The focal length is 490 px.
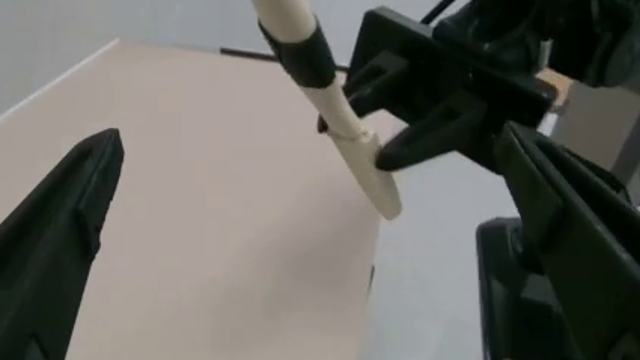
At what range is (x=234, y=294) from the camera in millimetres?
513

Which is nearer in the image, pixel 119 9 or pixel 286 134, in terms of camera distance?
pixel 286 134

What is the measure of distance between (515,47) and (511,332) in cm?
33.1

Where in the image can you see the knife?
(294, 17)

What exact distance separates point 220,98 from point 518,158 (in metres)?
0.824

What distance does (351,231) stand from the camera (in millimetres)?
632

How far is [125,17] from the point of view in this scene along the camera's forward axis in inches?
43.20

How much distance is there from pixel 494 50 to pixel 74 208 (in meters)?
0.257

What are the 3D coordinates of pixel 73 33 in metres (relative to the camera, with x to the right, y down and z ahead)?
(-0.475, -0.281, 0.905)

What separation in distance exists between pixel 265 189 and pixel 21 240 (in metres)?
0.597

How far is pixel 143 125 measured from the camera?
79.0cm

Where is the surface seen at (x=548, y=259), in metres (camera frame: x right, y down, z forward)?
(0.051, 0.018, 0.115)

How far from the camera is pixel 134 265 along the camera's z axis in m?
0.526

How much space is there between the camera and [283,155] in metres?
0.763

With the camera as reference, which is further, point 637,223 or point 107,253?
point 107,253

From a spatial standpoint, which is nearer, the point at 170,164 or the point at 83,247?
the point at 83,247

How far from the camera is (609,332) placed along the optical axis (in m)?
0.094

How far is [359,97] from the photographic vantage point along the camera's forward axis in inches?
11.71
